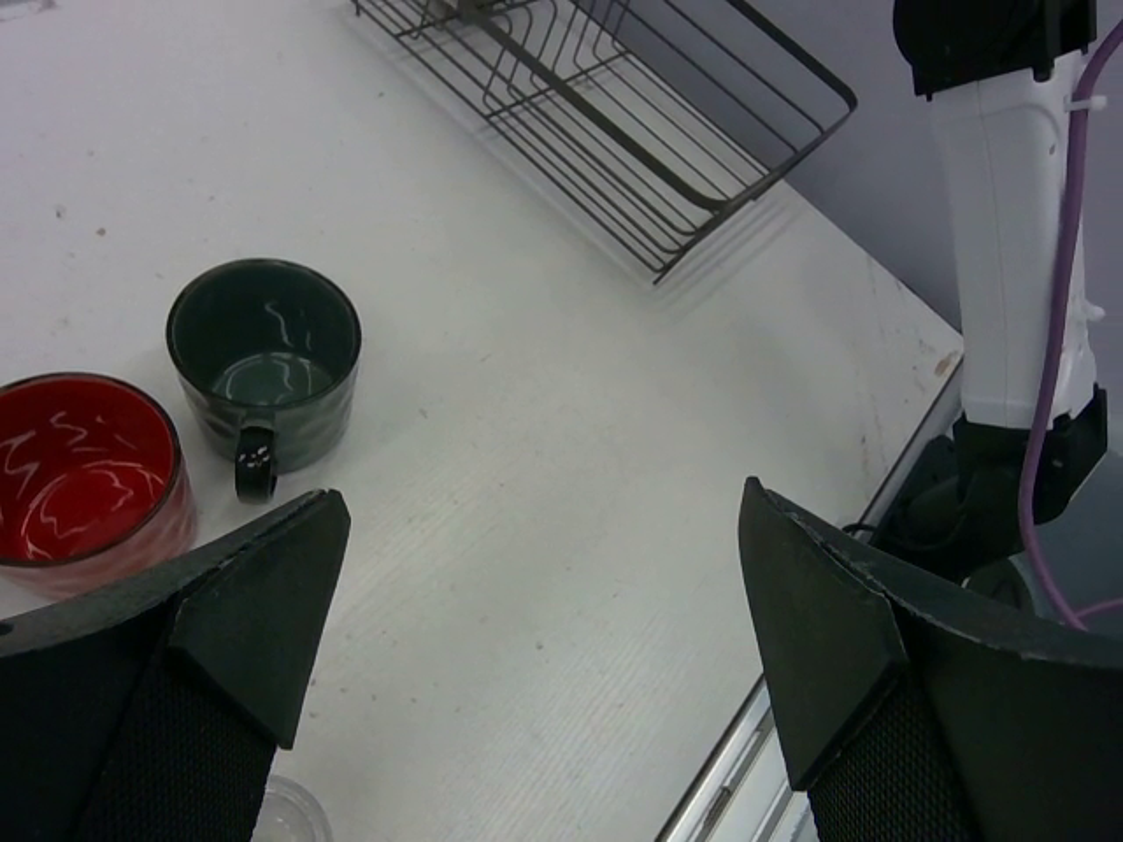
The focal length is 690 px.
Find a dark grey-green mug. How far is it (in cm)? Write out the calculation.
Pixel: (264, 332)
Opposite edges: (222, 265), (324, 454)
Size in pixels = √((324 − 222)² + (454 − 265)²) = 215 px
True size ≈ 11.2 cm
Depth = focal length × true size / size in pixels = 690 × 11.2 / 215 = 35.9 cm
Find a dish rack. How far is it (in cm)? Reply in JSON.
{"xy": [660, 113], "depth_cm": 66.8}
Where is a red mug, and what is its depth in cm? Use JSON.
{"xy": [95, 486], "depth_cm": 34.1}
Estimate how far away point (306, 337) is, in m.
0.388
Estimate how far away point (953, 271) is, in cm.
66.9
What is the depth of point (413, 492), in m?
0.412
